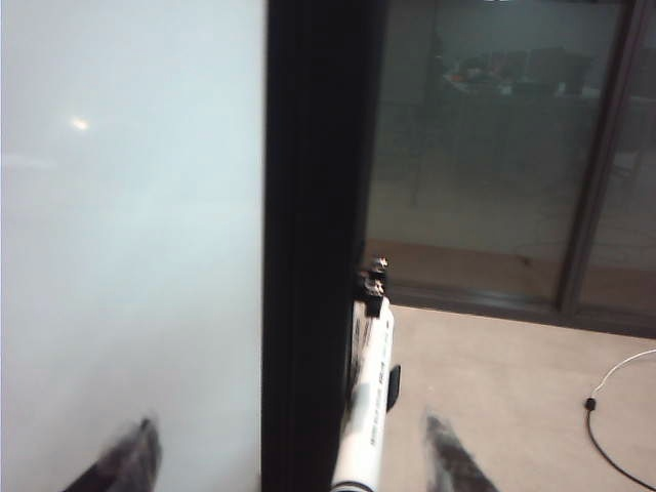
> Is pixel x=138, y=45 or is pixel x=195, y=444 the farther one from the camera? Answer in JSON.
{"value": "pixel x=195, y=444"}
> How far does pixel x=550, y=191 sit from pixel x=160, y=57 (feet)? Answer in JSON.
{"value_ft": 5.8}
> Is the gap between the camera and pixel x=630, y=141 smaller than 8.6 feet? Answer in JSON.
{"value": true}
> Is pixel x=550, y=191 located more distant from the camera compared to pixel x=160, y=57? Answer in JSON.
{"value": true}
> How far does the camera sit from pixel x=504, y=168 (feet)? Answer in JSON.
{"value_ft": 5.6}
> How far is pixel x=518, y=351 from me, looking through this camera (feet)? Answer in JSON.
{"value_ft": 6.0}
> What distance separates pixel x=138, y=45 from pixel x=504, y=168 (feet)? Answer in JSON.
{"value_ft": 5.6}
